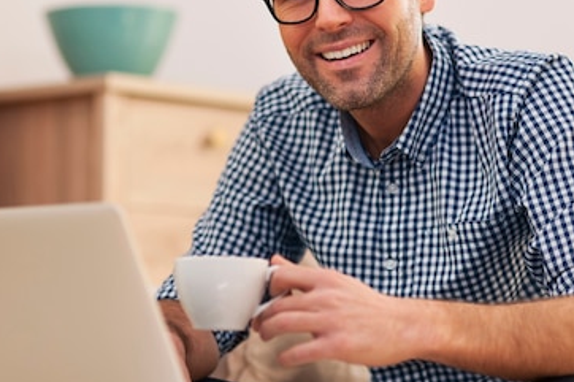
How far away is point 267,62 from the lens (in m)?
3.81

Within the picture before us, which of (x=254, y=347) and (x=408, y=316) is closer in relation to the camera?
(x=408, y=316)

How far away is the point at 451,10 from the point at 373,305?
2.33m

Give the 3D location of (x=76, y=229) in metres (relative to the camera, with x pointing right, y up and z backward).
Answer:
(-0.14, -0.03, -1.10)

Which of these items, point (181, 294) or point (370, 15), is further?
point (370, 15)

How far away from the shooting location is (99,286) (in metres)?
1.12

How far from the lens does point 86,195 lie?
297 centimetres

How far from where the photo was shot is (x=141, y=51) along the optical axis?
10.3 ft

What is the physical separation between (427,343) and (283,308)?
181 mm

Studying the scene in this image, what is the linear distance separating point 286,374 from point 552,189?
0.53 metres

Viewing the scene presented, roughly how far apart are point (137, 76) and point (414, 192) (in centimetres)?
127

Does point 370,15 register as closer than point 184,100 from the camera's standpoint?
Yes

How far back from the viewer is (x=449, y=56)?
1.96 meters

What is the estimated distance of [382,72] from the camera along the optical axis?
1.89 meters

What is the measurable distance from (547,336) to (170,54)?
7.65 feet

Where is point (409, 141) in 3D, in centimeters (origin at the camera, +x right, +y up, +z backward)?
(14, 6, -189)

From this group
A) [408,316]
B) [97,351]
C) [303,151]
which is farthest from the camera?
[303,151]

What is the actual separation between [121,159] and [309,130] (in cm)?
96

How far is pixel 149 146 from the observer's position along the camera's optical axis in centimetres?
300

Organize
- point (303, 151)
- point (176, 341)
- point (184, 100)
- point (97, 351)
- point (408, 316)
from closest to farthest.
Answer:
point (97, 351)
point (408, 316)
point (176, 341)
point (303, 151)
point (184, 100)

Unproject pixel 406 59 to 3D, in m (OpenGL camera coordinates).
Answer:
(0.14, 0.16, -1.91)

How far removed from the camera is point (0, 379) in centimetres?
124

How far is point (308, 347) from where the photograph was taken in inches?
49.7
